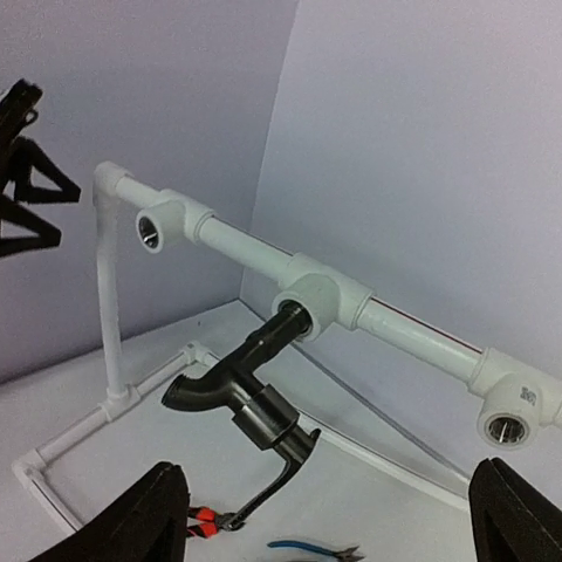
<question>Is the white tee fitting at (523, 398) at a distance of less than 4 inches from the tips of the gripper fingers?</question>
<answer>no</answer>
